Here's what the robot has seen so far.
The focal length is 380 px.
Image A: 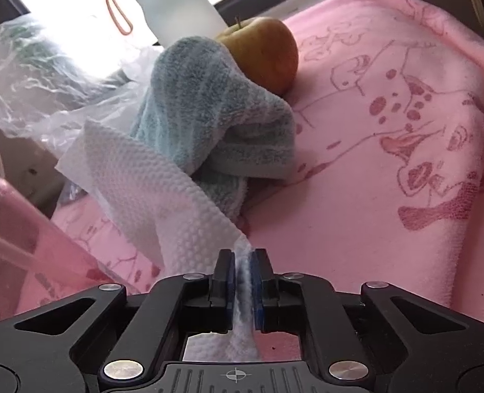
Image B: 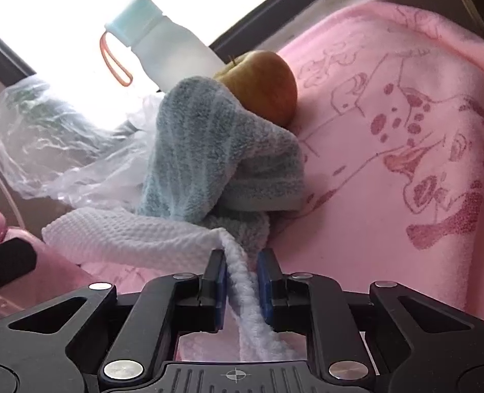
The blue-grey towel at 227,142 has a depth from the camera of 19.4 centimetres.
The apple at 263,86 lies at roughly 27.6 centimetres from the camera.
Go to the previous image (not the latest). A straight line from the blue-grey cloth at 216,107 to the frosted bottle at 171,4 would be 15.5 centimetres long.
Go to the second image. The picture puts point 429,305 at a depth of 7.8 centimetres.
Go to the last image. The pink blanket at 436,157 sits 17.2 centimetres from the camera.
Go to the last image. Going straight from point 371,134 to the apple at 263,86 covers 9.4 centimetres.
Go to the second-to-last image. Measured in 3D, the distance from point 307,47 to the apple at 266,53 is 8.1 centimetres.
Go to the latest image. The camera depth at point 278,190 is 21.0 centimetres.
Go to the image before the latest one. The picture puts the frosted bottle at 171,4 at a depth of 28.7 centimetres.
